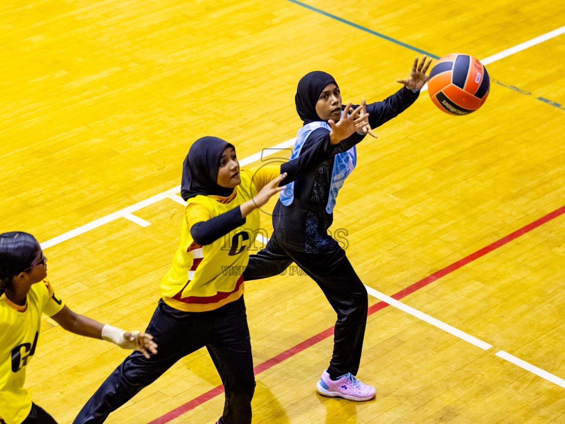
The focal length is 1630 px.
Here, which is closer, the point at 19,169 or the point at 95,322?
the point at 95,322

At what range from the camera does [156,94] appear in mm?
20830

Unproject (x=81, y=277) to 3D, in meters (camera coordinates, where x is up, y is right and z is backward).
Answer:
(-0.59, -1.82, -14.72)

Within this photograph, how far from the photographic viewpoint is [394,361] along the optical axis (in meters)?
12.9

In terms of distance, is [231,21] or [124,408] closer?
[124,408]

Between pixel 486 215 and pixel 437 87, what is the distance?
3988mm

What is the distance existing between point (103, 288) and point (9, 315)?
623 centimetres

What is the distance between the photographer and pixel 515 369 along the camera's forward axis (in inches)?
502

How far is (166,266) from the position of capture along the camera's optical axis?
49.3 feet

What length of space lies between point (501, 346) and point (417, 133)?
651 centimetres

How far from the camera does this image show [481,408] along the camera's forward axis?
11951 millimetres

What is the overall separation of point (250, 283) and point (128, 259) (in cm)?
125

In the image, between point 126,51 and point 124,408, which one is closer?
point 124,408

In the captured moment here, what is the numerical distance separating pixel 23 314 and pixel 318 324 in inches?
221

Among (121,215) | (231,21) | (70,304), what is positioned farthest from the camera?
(231,21)

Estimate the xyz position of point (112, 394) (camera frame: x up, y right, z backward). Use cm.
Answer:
(-114, -106, -1014)

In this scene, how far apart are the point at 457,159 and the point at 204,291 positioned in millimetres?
8934

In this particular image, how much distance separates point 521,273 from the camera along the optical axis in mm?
14997

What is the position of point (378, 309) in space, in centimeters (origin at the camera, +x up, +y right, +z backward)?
(-85, 83, -1413)

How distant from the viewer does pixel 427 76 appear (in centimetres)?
1218

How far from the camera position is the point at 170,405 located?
1188 centimetres

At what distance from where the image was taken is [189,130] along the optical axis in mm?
19377

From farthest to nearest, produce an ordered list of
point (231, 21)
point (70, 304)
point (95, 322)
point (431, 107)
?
point (231, 21)
point (431, 107)
point (70, 304)
point (95, 322)
